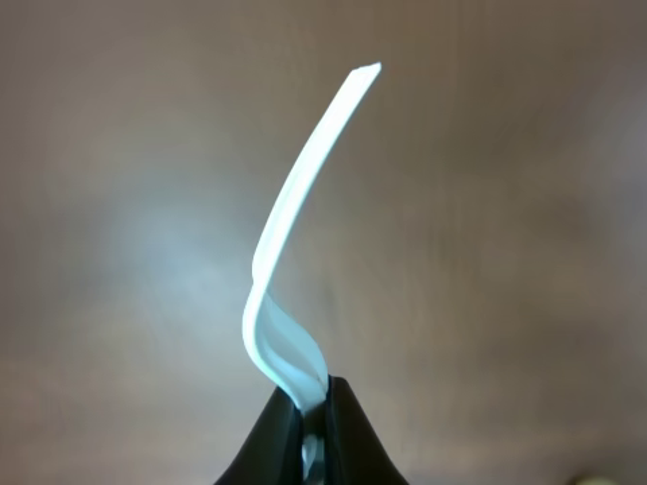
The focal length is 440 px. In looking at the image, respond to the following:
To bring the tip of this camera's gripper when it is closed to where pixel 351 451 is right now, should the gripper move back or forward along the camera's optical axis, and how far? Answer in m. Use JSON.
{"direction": "back", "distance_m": 0.033}

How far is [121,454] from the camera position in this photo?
9.43 inches

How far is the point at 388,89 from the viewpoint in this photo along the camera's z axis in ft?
0.75

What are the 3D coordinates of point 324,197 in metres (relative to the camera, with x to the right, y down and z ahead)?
(0.000, -0.024, 0.230)

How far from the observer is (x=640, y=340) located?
203mm

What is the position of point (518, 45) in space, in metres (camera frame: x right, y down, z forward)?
(0.098, -0.099, 0.219)

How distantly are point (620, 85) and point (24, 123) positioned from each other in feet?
1.08

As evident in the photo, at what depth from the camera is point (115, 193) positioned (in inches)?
9.82

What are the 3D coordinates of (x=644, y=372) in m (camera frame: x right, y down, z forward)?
(0.149, 0.060, 0.202)

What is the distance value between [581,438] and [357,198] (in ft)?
0.51

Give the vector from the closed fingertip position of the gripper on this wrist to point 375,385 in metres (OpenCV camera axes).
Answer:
(0.028, 0.038, 0.126)

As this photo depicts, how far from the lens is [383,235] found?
22.4 centimetres

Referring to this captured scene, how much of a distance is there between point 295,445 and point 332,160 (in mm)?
175

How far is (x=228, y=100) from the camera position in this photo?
0.793 ft

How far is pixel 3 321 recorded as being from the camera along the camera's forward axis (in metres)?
0.26

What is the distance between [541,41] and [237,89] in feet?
0.52

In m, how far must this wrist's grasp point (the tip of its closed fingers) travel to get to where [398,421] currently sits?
0.14

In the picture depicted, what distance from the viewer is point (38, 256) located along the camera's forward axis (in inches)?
10.03

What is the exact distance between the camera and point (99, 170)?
0.25 m

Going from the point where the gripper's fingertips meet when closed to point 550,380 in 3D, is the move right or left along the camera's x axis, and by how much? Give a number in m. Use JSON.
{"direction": "right", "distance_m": 0.110}

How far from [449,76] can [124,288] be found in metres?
0.21

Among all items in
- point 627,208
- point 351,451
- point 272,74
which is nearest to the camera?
point 351,451

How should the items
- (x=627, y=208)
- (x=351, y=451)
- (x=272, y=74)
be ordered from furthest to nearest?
(x=272, y=74) > (x=627, y=208) > (x=351, y=451)

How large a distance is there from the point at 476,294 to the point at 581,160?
0.269 feet

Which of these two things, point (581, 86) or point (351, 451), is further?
point (581, 86)

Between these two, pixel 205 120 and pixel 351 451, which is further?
pixel 205 120

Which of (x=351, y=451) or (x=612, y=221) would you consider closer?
(x=351, y=451)
